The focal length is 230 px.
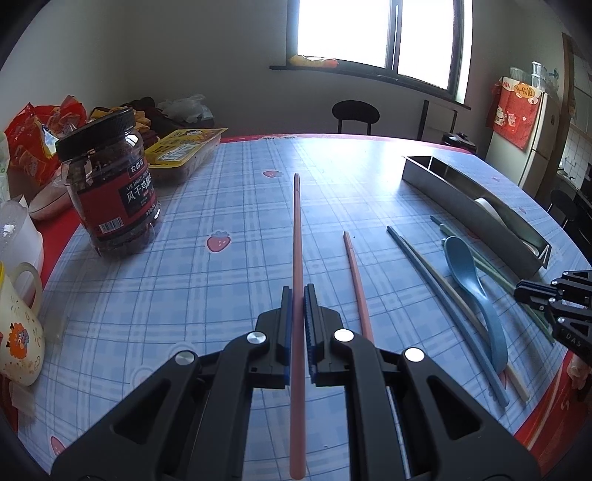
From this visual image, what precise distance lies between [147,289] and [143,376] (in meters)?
0.081

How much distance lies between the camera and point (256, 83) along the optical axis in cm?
96.0

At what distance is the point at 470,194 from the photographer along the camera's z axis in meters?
0.302

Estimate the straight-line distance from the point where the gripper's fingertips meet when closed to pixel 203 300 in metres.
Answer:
0.081

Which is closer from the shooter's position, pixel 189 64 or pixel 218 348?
pixel 218 348

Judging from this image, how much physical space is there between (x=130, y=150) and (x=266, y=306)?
18.8 centimetres

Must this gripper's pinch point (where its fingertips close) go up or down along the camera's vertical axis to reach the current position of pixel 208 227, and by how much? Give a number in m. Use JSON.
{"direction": "up", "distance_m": 0.045}

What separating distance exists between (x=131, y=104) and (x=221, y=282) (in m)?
1.039

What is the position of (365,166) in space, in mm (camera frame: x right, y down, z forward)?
(123, -126, 379)

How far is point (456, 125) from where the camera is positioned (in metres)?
1.315

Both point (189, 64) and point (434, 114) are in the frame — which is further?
point (434, 114)

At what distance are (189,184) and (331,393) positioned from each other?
317 millimetres

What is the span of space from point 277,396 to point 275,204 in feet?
0.683

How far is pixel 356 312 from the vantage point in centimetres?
16.3

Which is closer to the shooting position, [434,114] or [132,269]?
[132,269]

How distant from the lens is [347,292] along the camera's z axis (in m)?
0.178

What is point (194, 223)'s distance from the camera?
0.238 metres

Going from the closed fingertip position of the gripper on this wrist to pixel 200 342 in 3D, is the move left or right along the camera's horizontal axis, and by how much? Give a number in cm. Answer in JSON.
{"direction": "left", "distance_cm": 6.6}

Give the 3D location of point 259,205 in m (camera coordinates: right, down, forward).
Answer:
(-0.043, -0.038, 0.268)

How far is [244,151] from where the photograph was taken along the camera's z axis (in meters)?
0.410

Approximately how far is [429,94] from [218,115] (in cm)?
136.8

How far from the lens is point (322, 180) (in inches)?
12.71

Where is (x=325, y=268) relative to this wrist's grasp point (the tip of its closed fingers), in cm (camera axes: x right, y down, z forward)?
(2.6, -0.8, 6.7)

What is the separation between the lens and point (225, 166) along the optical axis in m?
0.354

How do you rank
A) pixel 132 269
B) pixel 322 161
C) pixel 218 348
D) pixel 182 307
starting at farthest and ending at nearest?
pixel 322 161, pixel 132 269, pixel 182 307, pixel 218 348

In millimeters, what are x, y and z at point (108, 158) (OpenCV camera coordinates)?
(-165, -70, 141)

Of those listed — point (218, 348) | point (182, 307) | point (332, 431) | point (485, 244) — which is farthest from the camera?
point (485, 244)
